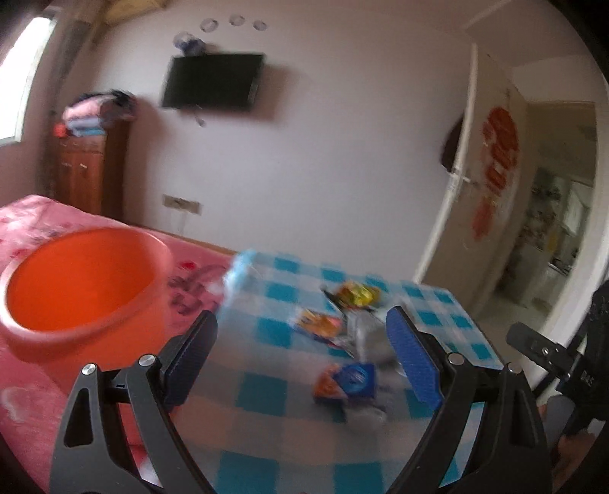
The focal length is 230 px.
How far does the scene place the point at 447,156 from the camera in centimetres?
117.8

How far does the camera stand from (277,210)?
155.1 centimetres

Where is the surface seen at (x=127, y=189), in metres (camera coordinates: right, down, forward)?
(-1.484, -0.504, 1.545)

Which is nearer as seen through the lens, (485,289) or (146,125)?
(146,125)

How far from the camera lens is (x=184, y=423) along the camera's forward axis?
0.546 feet

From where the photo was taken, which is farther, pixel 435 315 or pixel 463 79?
pixel 463 79

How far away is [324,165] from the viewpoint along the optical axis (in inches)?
55.84

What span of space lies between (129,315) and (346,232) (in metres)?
1.520

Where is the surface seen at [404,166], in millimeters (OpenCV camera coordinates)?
(684, -542, 1373)

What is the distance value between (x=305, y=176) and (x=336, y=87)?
63.8cm

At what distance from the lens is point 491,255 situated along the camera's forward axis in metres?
1.318

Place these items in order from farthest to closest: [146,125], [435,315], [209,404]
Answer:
[146,125]
[435,315]
[209,404]

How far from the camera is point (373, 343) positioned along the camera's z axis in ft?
0.973

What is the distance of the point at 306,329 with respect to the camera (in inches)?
13.41

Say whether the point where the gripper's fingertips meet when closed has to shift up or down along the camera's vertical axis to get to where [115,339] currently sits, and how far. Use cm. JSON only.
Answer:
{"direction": "down", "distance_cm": 3.1}

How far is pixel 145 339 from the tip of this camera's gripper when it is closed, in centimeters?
14.0

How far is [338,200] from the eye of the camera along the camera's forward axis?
149.8 centimetres

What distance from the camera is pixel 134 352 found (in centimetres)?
14.1

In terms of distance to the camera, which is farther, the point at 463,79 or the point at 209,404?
the point at 463,79

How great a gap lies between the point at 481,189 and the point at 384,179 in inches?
25.52

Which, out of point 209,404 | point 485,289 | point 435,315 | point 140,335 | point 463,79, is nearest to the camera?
point 140,335

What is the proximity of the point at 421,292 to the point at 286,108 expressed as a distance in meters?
1.306

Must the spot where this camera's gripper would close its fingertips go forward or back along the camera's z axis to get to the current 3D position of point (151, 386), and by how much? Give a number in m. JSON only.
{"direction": "back", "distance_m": 0.077}

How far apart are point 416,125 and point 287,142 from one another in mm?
868

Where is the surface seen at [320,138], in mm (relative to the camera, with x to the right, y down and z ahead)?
(124, -695, 1353)

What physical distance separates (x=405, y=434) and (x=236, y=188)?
5.131ft

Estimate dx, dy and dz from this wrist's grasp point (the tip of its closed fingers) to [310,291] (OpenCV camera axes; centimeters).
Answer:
(1.8, 5.1, 33.2)
